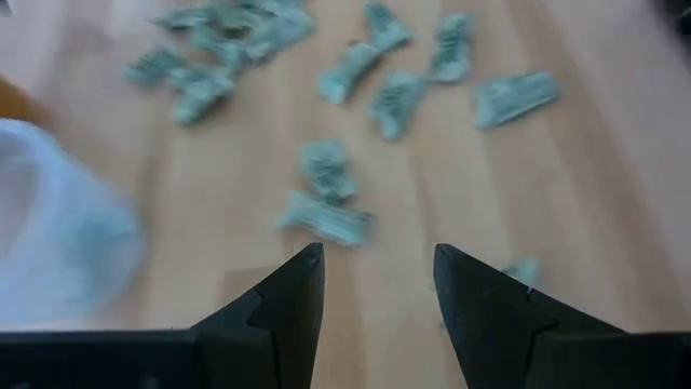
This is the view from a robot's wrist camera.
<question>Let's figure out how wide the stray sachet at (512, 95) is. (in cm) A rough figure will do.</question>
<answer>I'd put it at 3 centimetres.</answer>
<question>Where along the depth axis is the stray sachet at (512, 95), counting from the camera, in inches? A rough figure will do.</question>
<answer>That's 9 inches.</answer>
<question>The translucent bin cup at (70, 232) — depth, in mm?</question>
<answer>The depth is 169 millimetres.</answer>
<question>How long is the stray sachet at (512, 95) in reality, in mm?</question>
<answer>I'd guess 55 millimetres.</answer>
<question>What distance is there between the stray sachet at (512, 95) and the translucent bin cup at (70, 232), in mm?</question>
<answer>Approximately 263 millimetres.</answer>
